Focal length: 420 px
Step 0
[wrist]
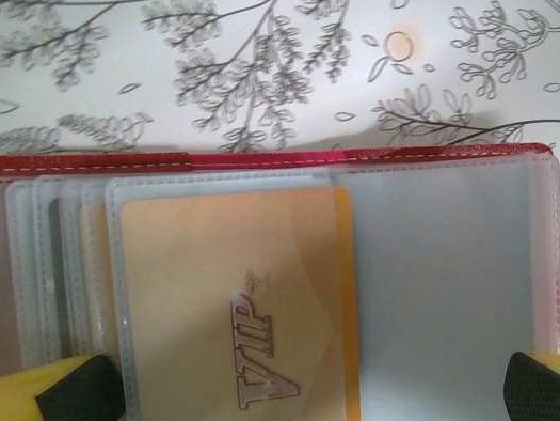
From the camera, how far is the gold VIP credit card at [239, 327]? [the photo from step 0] approx. 3.8 in
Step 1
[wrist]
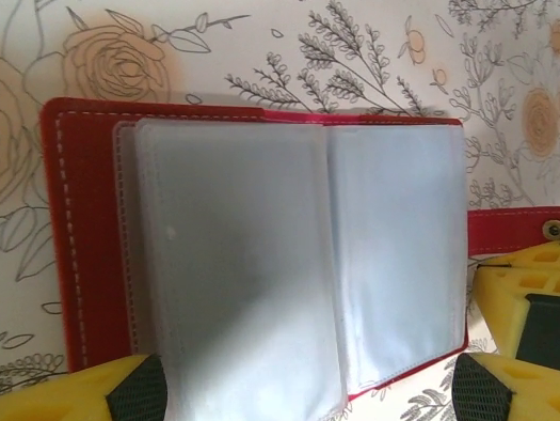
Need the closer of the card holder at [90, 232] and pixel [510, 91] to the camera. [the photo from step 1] the card holder at [90, 232]
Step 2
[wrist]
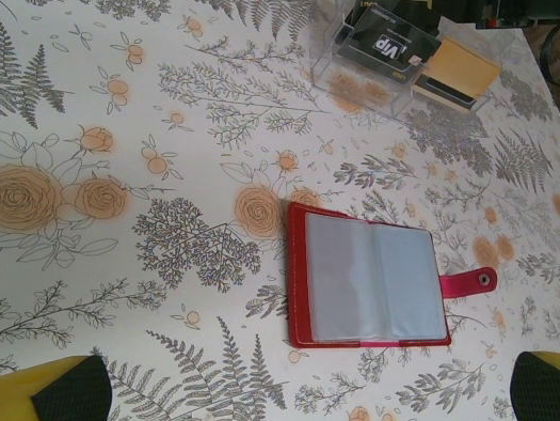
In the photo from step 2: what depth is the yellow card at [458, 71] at approx. 16.2 in
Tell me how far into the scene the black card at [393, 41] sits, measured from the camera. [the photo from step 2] approx. 14.8 in
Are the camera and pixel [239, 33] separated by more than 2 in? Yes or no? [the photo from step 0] yes
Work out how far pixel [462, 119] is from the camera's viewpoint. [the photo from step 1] approx. 7.4 in
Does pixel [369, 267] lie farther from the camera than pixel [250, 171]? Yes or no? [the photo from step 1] yes
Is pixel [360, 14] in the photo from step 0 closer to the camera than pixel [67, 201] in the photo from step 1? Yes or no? no
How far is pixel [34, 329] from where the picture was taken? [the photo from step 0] approx. 3.8 in
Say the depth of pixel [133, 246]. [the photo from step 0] approx. 3.6 in
